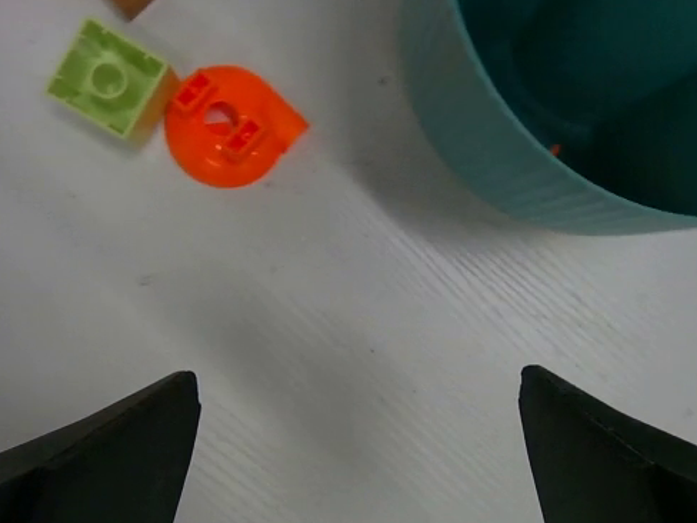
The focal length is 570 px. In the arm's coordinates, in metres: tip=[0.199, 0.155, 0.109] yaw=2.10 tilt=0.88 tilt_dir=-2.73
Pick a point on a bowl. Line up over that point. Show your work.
Bowl: at (519, 162)
Spot straight below the gripper: (337, 354)
Offset right in the picture ≈ 0.044 m
Offset up in the picture ≈ 0.059 m
Picture right, in the arm's axes = (cos(yaw), sin(yaw)) = (cos(2.10), sin(2.10)) = (-0.505, 0.863)
Picture up, in the arm's axes = (-sin(yaw), cos(yaw)) = (-0.863, -0.505)
Move = offset right * picture right + offset up * picture up = 0.044 * (-0.505, 0.863) + 0.059 * (-0.863, -0.505) = (-0.073, 0.008) m
Goal = tip + move = (0.199, 0.155) + (-0.073, 0.008) = (0.126, 0.163) m
Length of the move = sqrt((-0.073)^2 + 0.008^2) = 0.073 m
Lined up to begin with (within 0.02 m)? 0.073 >= 0.02, so no
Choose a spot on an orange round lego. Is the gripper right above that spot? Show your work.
Orange round lego: at (226, 126)
Spot straight below the gripper: (337, 354)
Offset right in the picture ≈ -0.043 m
Offset up in the picture ≈ 0.090 m
Picture right, in the arm's axes = (cos(yaw), sin(yaw)) = (cos(2.10), sin(2.10)) = (-0.505, 0.863)
Picture up, in the arm's axes = (-sin(yaw), cos(yaw)) = (-0.863, -0.505)
Move = offset right * picture right + offset up * picture up = -0.043 * (-0.505, 0.863) + 0.090 * (-0.863, -0.505) = (-0.056, -0.083) m
Goal = tip + move = (0.199, 0.155) + (-0.056, -0.083) = (0.143, 0.072) m
Length of the move = sqrt((-0.056)^2 + (-0.083)^2) = 0.100 m
Lined up (within 0.02 m)? 0.100 >= 0.02, so no
